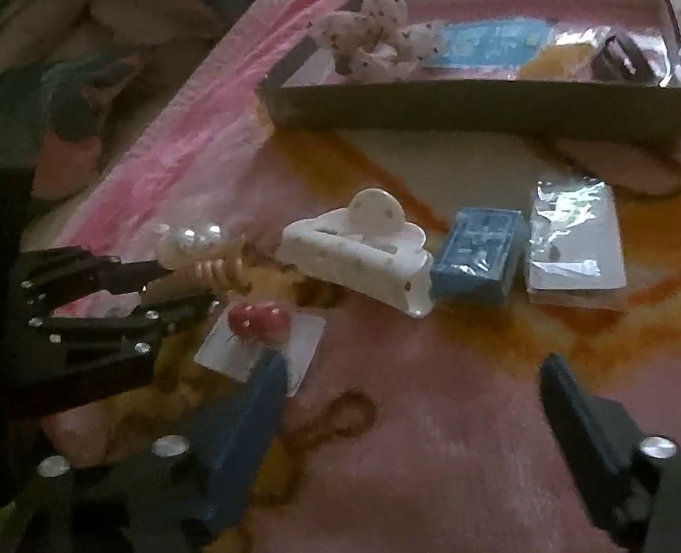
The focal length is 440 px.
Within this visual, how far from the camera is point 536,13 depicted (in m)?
0.31

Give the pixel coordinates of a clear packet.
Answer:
[575,244]

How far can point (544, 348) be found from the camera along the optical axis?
15.2cm

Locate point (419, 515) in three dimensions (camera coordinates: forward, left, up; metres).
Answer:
(0.140, -0.025, -0.088)

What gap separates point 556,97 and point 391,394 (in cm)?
17.3

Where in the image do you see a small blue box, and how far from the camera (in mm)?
[475, 254], 163 mm

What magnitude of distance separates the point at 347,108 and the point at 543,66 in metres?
0.13

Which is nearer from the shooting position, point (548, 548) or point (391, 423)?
point (548, 548)

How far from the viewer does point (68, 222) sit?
404mm

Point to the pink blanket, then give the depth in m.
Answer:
[454,492], 0.139 m

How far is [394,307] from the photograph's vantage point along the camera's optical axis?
0.18m

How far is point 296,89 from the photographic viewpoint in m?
0.29

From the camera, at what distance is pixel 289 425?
17.8 centimetres

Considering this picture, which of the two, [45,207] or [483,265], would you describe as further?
[45,207]

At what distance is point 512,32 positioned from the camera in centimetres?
29.3

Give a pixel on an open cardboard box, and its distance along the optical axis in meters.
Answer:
[475,112], 0.234 meters

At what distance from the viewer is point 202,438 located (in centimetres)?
8.3

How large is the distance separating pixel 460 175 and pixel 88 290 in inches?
9.03

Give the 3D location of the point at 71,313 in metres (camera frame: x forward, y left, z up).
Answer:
(0.317, 0.229, -0.034)

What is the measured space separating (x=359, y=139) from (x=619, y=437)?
252mm

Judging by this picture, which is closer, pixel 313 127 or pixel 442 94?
pixel 442 94
